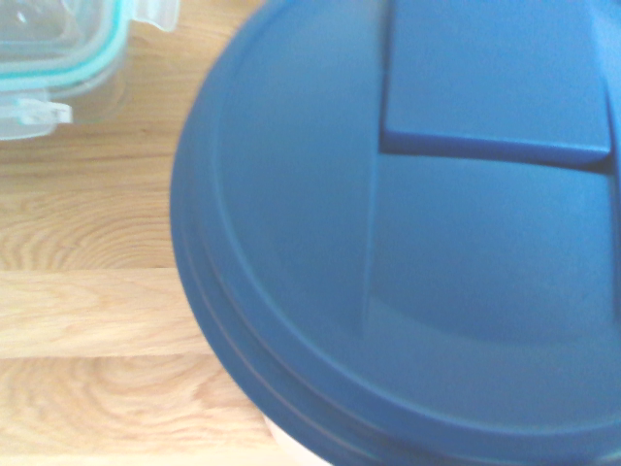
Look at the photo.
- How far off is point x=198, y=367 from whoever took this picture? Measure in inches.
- 13.6 in
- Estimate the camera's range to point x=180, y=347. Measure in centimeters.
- 35.0 cm
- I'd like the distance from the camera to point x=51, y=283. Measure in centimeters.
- 36.2 cm
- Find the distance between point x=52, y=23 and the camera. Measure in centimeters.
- 36.6 cm
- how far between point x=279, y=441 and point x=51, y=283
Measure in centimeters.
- 16.7 cm
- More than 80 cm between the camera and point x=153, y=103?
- No
